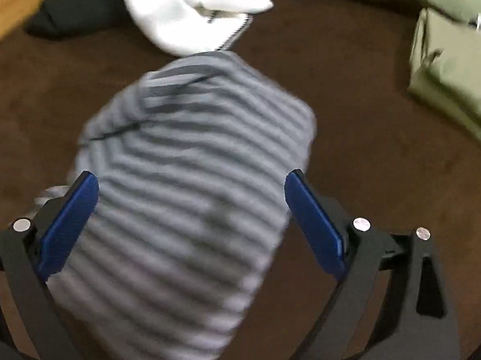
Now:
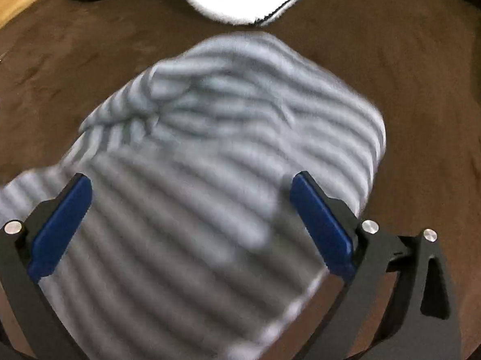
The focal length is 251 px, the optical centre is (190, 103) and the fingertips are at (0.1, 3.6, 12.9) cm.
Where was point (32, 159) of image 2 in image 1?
[31, 181]
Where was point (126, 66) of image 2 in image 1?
[104, 98]
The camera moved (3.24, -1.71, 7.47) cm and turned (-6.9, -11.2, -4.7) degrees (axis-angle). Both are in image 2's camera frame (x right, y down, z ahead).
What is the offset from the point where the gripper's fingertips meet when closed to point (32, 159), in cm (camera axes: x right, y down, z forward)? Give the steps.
Match in image 1: (31, 181)
Lens distortion: too large to triangulate
Estimated depth ~ 28.1 cm
Right of the camera ~ -21.1 cm
Down from the camera ~ 7.5 cm
Offset = (right, down, depth) - fingertips = (-21.1, 7.5, 28.1) - (0.1, 3.6, 12.9) = (-21.2, 3.9, 15.2) cm
If I closed now, would that point be between the fingertips? no
